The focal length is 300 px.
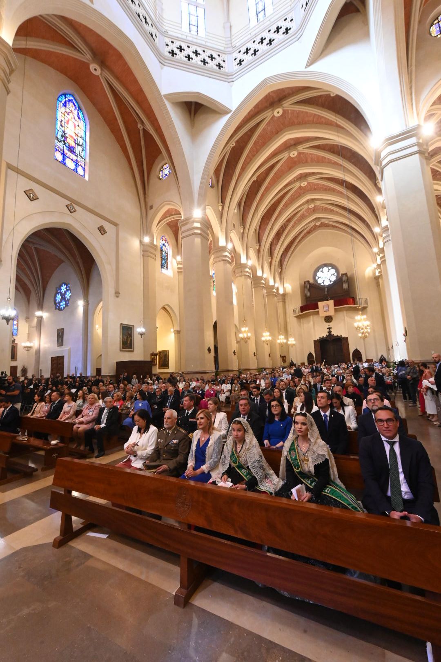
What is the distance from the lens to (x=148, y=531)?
212cm

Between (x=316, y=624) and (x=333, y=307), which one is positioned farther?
(x=333, y=307)

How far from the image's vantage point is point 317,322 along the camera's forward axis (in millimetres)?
25078

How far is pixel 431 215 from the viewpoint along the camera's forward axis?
741 cm

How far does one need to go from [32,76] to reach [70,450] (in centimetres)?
1210

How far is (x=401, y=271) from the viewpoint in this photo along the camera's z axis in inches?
300

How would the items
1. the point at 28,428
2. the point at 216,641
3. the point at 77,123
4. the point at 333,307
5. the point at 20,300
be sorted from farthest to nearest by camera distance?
the point at 333,307 > the point at 20,300 > the point at 77,123 > the point at 28,428 > the point at 216,641

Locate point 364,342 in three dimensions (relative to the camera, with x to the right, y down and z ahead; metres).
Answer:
(10.96, 0.88, 23.00)

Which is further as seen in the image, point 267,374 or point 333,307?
point 333,307

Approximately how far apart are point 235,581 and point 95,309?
14892 millimetres

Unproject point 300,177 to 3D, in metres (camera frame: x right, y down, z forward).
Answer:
(5.12, -9.83, 19.42)

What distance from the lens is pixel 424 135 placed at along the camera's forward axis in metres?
7.82

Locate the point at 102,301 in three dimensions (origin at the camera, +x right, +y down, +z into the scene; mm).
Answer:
(-5282, -1323, 13539)

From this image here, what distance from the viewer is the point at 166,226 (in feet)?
59.4

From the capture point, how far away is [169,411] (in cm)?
325

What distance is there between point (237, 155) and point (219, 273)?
238 inches

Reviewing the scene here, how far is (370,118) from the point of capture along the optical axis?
28.4 ft

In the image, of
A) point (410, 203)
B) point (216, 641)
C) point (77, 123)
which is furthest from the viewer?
point (77, 123)

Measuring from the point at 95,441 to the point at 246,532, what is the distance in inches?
194

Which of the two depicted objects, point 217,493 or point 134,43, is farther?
point 134,43

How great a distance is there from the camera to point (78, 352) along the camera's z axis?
1524cm

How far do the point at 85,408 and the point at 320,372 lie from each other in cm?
700

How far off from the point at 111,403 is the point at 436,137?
14578mm
